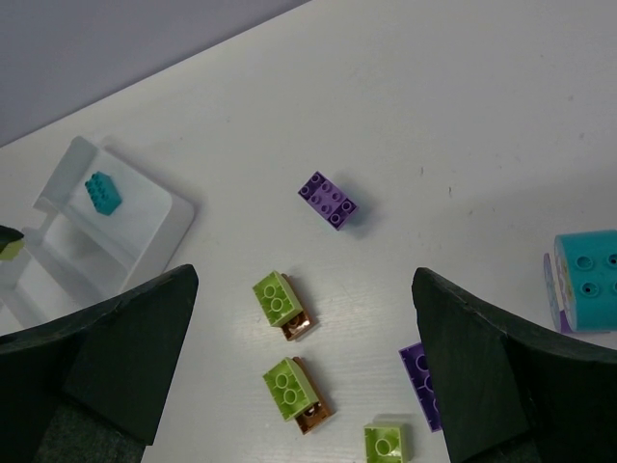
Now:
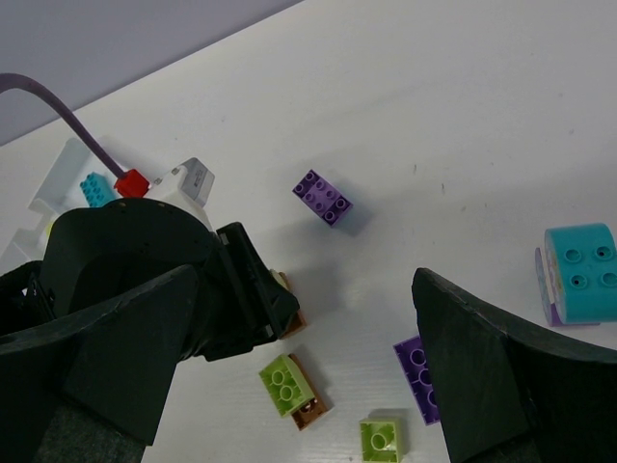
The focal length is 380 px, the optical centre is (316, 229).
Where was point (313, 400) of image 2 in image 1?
[317, 404]
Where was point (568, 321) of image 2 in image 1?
[578, 329]
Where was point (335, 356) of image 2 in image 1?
[339, 360]
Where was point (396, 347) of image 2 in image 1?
[402, 352]
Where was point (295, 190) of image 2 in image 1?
[301, 192]
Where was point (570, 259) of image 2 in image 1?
[581, 267]
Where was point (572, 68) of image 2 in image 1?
[582, 71]
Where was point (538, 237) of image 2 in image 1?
[547, 243]
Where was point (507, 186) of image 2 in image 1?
[515, 190]
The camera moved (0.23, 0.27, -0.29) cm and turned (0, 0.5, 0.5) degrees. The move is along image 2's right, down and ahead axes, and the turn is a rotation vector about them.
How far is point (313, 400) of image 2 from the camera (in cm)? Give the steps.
In image 1: (317, 404)
Lens distortion: small
Without the rotation = (317, 404) rotated by (0, -0.5, -0.5) degrees = (315, 404)
Parallax in y = 404 − 400 = 4 px, too small to triangulate
Depth ≈ 35.4 cm
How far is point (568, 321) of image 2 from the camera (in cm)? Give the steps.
In image 1: (578, 329)
Lens distortion: small
Without the rotation = (578, 329) rotated by (0, -0.5, -0.5) degrees = (574, 326)
Parallax in x = 574 − 568 = 6 px, too small to triangulate
Depth ≈ 23.8 cm
